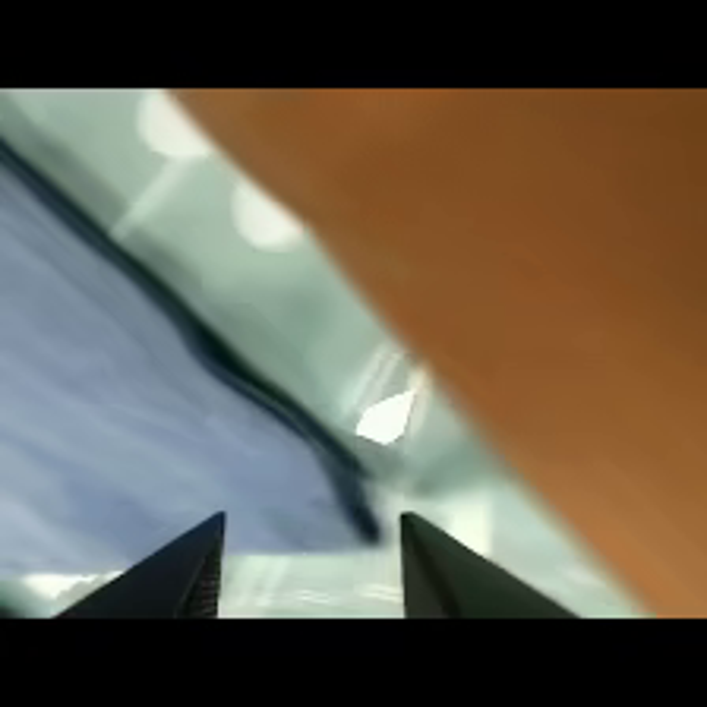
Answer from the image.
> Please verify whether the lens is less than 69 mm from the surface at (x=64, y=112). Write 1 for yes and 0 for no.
0
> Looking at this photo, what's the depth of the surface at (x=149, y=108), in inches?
5.4 in, roughly.
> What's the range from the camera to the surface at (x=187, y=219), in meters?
Depth: 0.156 m.
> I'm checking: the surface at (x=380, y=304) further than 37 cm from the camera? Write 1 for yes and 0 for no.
0
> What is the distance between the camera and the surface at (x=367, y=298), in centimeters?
Its depth is about 15.0 cm.
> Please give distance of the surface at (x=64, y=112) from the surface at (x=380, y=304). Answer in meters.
About 0.076 m.
